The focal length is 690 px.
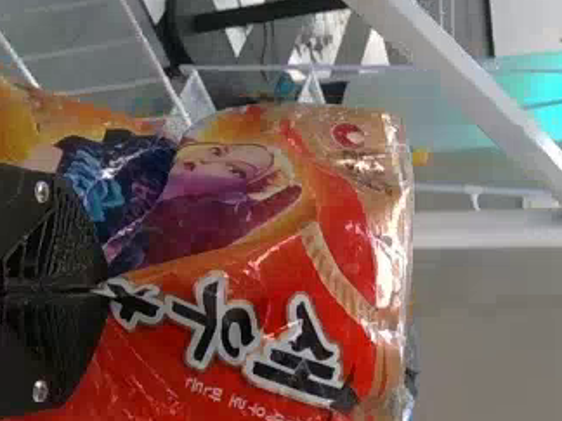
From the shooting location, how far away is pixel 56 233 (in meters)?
0.155

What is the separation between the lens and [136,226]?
0.596ft

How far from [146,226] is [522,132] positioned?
7.87 inches

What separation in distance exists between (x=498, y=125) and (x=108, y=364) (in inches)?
8.44

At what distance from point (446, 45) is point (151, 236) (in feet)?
0.572

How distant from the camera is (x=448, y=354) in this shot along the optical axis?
1.940 meters

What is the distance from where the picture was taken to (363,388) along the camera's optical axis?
16.1 cm

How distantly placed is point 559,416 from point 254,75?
1.901 metres

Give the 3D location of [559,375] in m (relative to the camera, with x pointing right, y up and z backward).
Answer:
(0.798, -0.471, -1.866)

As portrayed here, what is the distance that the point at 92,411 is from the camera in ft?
0.565

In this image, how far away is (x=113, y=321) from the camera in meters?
0.170

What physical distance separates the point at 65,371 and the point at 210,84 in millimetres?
2580

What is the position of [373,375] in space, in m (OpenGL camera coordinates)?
(0.022, -0.040, -0.162)

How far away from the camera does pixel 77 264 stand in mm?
161

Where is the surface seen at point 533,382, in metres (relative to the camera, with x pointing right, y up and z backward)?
(0.741, -0.504, -1.917)

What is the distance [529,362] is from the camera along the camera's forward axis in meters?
1.869

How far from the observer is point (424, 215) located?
15.14 inches
